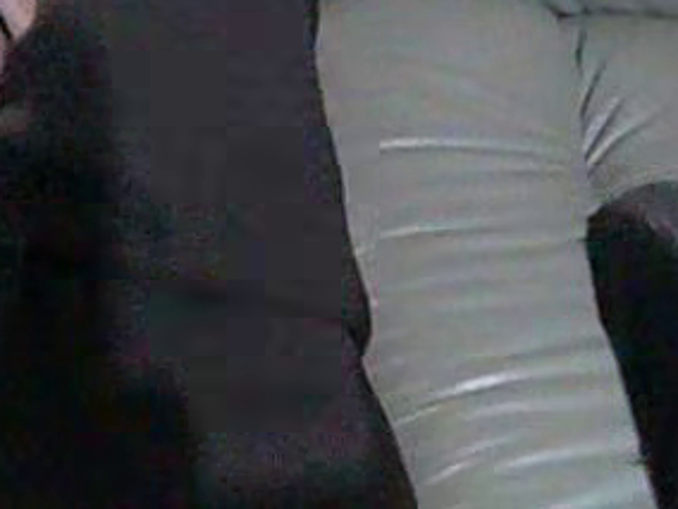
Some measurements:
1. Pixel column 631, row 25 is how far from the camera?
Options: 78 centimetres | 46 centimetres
78 centimetres
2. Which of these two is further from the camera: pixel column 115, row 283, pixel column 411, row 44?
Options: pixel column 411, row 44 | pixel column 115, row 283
pixel column 411, row 44
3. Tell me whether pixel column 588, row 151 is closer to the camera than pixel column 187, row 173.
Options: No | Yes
No
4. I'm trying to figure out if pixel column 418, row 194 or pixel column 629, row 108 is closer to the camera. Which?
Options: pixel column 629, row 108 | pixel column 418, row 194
pixel column 418, row 194
